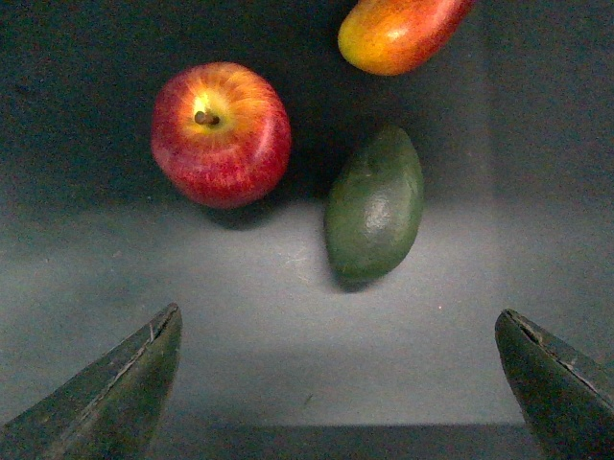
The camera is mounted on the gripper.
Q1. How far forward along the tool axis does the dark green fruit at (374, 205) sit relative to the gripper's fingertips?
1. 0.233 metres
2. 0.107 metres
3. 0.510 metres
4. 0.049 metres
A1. 2. 0.107 metres

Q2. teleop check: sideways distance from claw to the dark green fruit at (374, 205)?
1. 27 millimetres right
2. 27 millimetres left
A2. 1. 27 millimetres right

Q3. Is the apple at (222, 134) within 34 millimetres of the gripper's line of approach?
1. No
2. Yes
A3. 1. No

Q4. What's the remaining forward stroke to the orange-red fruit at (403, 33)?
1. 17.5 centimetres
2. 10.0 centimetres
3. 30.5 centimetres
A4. 1. 17.5 centimetres

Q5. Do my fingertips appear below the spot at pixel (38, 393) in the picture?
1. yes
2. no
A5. 2. no

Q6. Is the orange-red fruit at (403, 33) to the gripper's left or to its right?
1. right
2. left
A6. 1. right

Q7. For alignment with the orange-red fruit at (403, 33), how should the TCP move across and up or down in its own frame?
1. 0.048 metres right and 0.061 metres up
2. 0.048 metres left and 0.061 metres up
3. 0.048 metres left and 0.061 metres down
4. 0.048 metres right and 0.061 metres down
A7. 1. 0.048 metres right and 0.061 metres up

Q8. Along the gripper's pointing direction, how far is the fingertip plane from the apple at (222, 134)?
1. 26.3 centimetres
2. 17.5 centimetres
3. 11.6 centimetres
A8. 3. 11.6 centimetres

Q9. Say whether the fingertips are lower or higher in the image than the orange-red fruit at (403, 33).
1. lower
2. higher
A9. 1. lower

